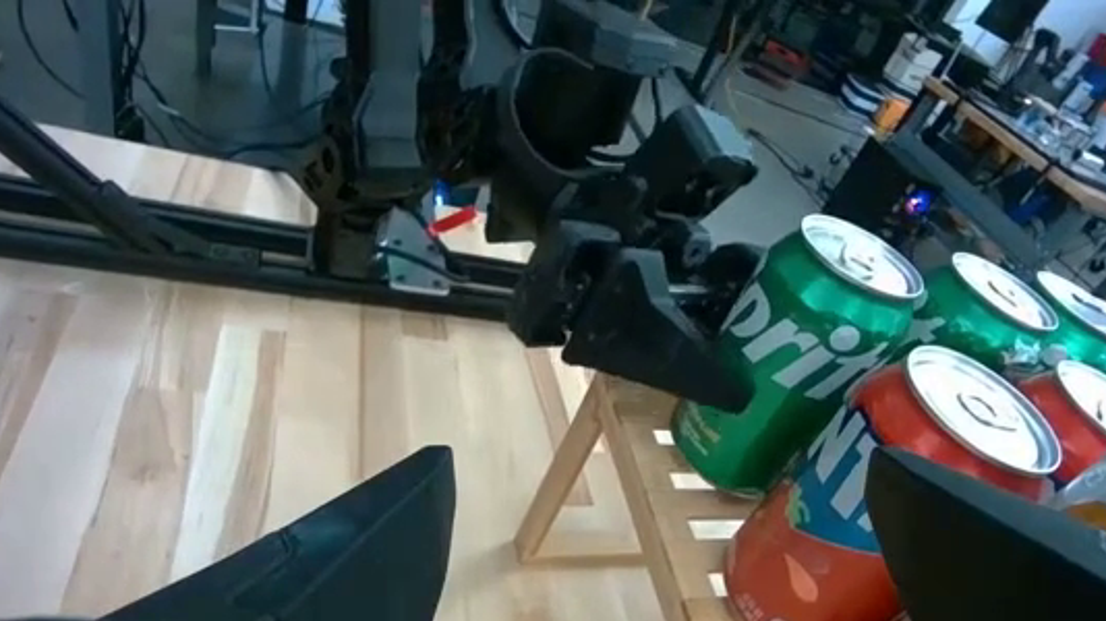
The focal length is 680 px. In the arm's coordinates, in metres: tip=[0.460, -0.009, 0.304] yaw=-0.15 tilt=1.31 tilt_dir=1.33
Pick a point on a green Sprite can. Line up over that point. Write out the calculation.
Green Sprite can: pixel (984, 317)
Spot straight below the gripper: below the image
Offset right in the image ≈ 0.165 m
Offset up in the image ≈ 0.168 m
Image right, in the arm's axes = (cos(yaw), sin(yaw)) = (cos(-0.15), sin(-0.15)) = (0.989, -0.149)
Image up, in the arm's axes = (-sin(yaw), cos(yaw)) = (0.149, 0.989)
Move = offset right · image right + offset up · image up = 0.165 · (0.989, -0.149) + 0.168 · (0.149, 0.989) = (0.188, 0.142) m
Goal = tip + move = (0.460, -0.009) + (0.188, 0.142) = (0.648, 0.133) m
Distance to move = √(0.188² + 0.142²) = 0.236 m
Lined up before the move (within 0.02 m)? 0.236 ≥ 0.02, so no
